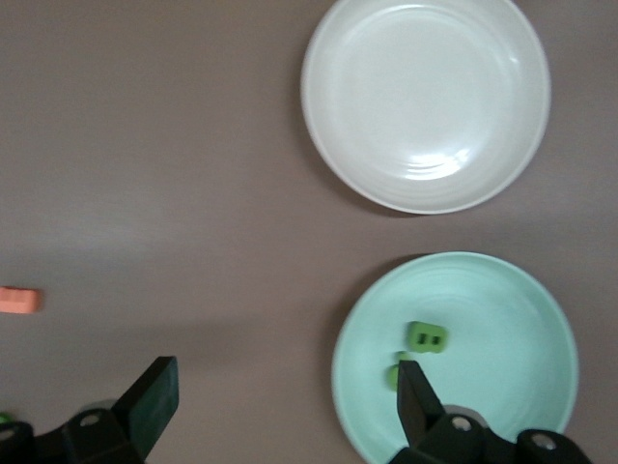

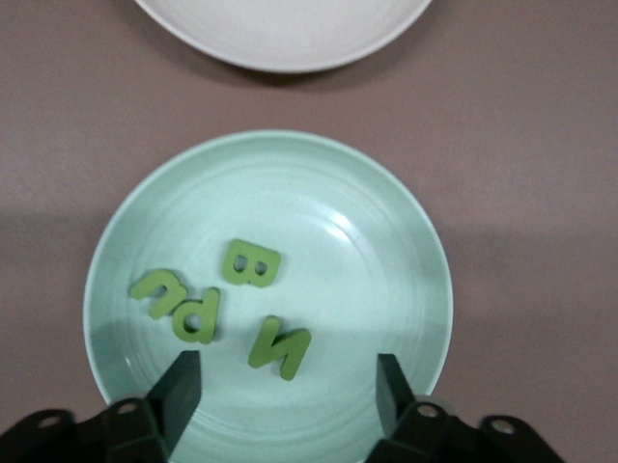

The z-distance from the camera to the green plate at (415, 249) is 21 cm.
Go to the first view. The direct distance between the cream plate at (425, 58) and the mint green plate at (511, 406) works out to 31 cm.
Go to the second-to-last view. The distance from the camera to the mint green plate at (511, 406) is 32 cm.
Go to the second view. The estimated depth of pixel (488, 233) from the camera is 24 cm.
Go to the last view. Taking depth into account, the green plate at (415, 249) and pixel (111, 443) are 17 cm apart.
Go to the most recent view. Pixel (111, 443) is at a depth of 9 cm.
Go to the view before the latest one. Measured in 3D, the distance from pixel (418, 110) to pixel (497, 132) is 7 cm.
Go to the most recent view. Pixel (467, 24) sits 23 cm from the camera.
